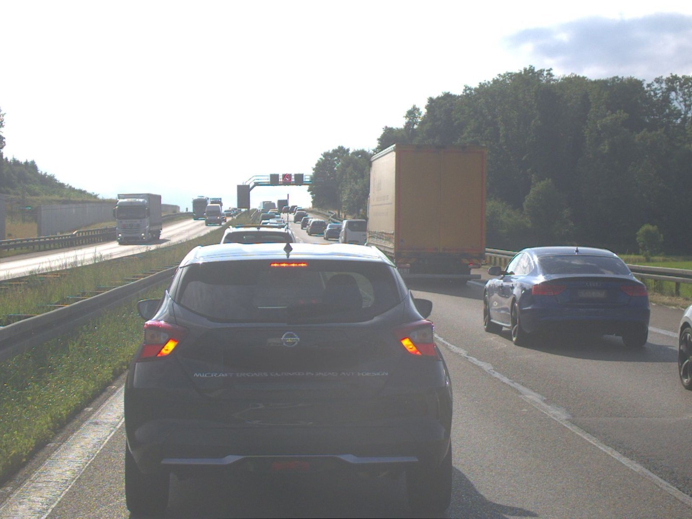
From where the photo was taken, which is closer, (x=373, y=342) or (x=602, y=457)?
(x=373, y=342)

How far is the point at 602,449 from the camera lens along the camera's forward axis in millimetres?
10562

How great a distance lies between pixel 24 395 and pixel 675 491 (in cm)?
508

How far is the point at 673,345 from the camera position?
2086 cm

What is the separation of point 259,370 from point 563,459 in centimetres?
339

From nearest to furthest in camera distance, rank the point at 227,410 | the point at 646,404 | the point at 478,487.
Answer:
the point at 227,410
the point at 478,487
the point at 646,404

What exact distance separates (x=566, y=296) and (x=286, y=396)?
12744 mm

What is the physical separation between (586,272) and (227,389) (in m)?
12.7

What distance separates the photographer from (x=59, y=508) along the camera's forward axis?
820cm

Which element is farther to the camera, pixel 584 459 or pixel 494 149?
pixel 494 149

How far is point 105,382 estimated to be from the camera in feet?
46.0

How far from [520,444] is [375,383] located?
3.62m

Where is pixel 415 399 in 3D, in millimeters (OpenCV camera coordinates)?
(354, 706, 7510)

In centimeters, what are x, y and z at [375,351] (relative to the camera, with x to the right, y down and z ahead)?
(15, 47, 761)

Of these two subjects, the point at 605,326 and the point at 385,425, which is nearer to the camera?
the point at 385,425

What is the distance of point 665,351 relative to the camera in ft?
65.7

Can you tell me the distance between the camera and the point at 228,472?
7.36 m

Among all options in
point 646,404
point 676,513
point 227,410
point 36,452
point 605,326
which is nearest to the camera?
point 227,410

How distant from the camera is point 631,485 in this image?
9138 millimetres

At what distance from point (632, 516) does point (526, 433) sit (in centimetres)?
338

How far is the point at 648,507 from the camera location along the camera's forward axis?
331 inches

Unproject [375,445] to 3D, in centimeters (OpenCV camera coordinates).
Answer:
(15, 92, 738)

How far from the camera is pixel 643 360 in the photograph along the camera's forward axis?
1840cm
